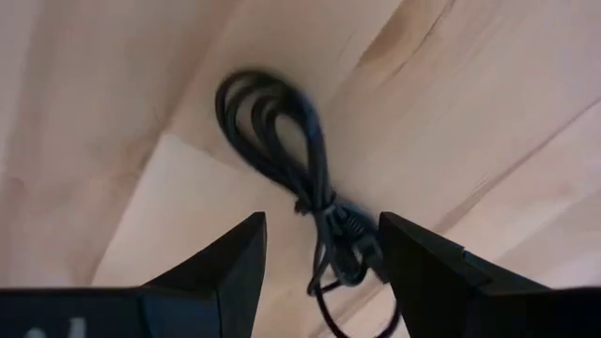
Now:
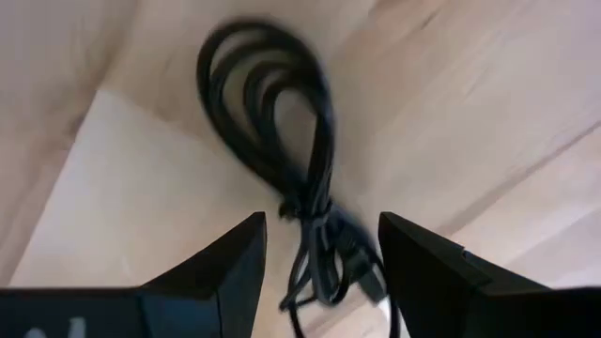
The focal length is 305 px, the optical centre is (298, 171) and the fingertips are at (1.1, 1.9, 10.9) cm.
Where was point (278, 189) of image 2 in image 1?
[292, 190]
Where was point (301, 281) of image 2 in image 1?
[322, 265]
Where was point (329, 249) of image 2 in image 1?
[342, 234]
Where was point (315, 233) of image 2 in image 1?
[325, 222]
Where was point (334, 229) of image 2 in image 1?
[342, 217]
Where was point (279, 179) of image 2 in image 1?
[291, 183]
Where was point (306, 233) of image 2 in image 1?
[319, 222]
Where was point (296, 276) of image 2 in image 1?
[318, 261]
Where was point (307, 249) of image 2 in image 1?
[322, 235]
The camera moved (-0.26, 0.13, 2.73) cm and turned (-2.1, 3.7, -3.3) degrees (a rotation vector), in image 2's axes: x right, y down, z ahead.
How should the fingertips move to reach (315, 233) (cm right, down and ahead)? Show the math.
Match in image 1: (325, 222)
Lens distortion: too large to triangulate
Depth ≈ 10.8 cm
Right of the camera = (x - centre x) * depth / focal length = (315 - 298) * 10.8 / 305 = 0.6 cm
Down from the camera = (y - centre y) * depth / focal length = (233 - 171) * 10.8 / 305 = 2.2 cm
Offset = (right, down, depth) - fingertips = (0.6, 2.2, 10.8) - (1.1, 1.9, 10.9) = (-0.5, 0.3, -0.1) cm
Between the fingers? yes
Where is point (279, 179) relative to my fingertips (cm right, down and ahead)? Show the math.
Match in image 1: (291, 183)
Lens distortion: small
With the camera's turn undone = (291, 183) rotated by (2.1, -3.7, 3.3) degrees = (271, 171)
Disparity in x = 271 - 279 = -8 px, too small to triangulate
Depth ≈ 9.9 cm
Right of the camera = (x - centre x) * depth / focal length = (279 - 298) * 9.9 / 305 = -0.6 cm
Down from the camera = (y - centre y) * depth / focal length = (179 - 171) * 9.9 / 305 = 0.3 cm
Offset = (right, down, depth) - fingertips = (-0.6, 0.3, 9.9) - (1.1, 1.9, 10.9) = (-1.7, -1.6, -1.0) cm
Between the fingers? no
